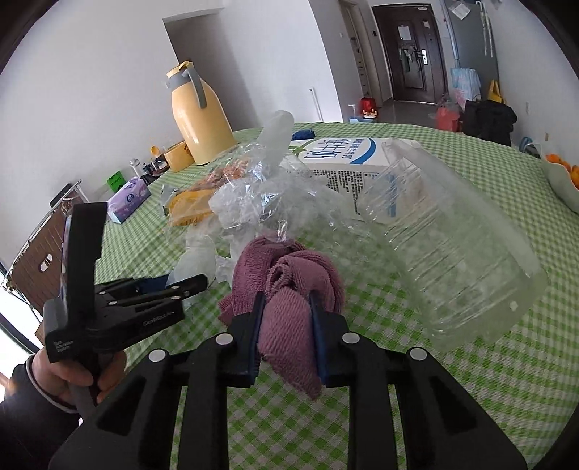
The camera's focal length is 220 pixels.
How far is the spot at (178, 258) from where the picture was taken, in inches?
11.4
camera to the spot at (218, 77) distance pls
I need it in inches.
119.6
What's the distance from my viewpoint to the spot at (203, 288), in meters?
0.216
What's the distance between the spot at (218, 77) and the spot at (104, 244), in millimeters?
3939
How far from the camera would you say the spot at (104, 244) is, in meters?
0.445
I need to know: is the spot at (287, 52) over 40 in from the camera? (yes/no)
Yes.
